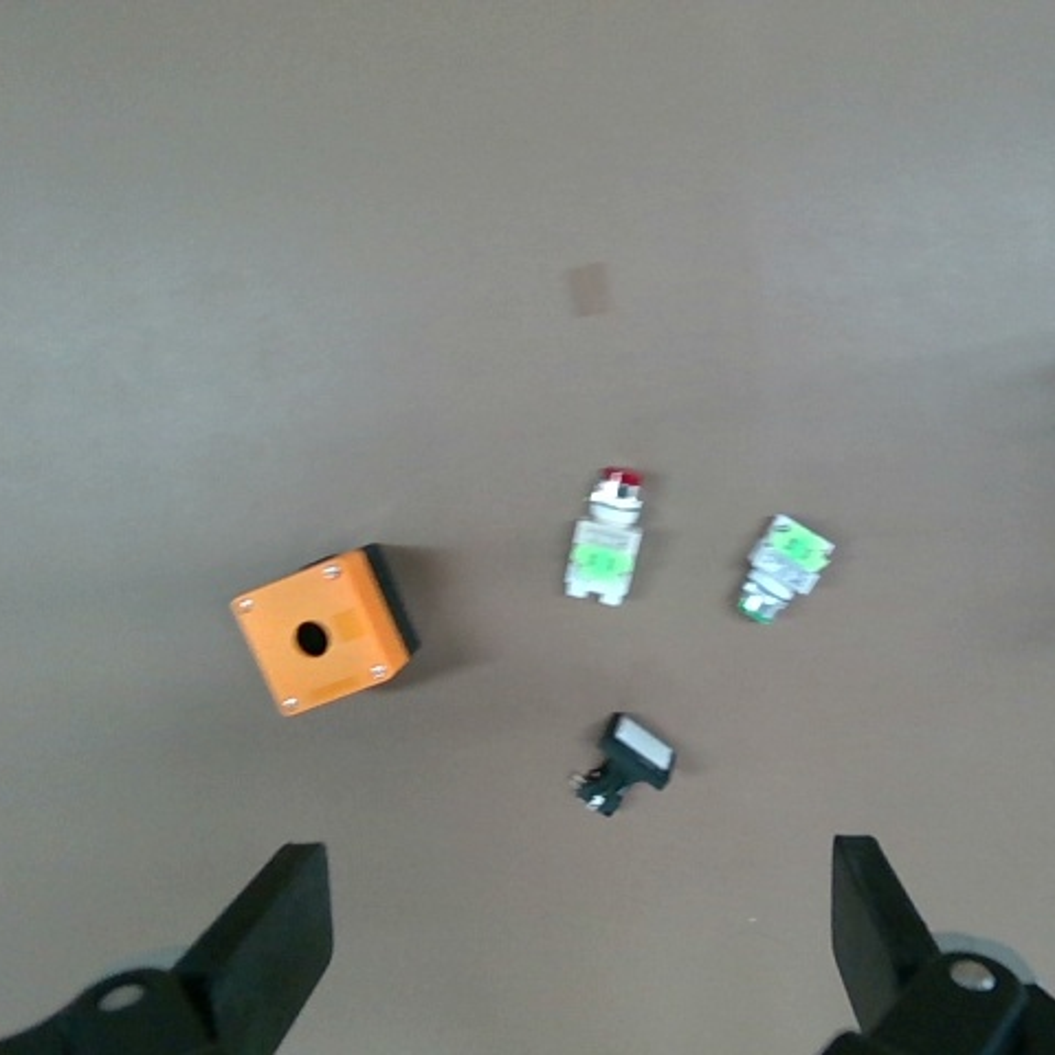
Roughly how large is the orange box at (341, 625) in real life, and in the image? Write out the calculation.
Physical size ≈ 8.8 cm
Endpoints: (259, 661), (400, 601)
Size in pixels = √((400 − 259)² + (661 − 601)²) = 153 px
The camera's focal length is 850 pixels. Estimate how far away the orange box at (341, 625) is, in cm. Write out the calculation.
Distance from the camera = focal length × physical size / size in pixels = 850 × 8.8 / 153 = 48.9 cm
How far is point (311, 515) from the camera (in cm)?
54.6
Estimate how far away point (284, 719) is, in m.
0.569
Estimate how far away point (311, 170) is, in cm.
51.1
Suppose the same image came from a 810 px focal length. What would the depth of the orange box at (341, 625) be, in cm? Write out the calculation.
Distance from the camera = focal length × physical size / size in pixels = 810 × 8.8 / 153 = 46.6 cm
